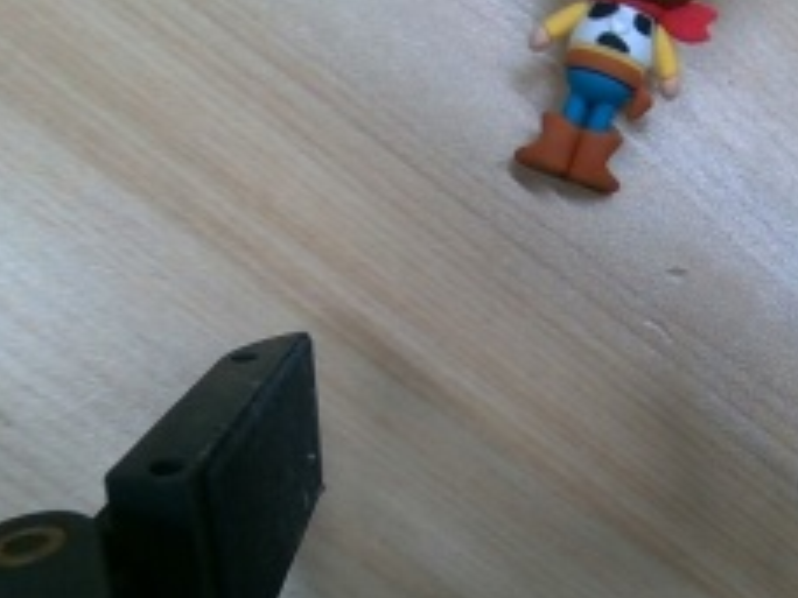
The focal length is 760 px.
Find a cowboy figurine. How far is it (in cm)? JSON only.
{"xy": [621, 29], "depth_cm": 10.4}
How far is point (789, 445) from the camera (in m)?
0.121
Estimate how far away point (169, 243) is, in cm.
11.2
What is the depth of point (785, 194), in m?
0.121
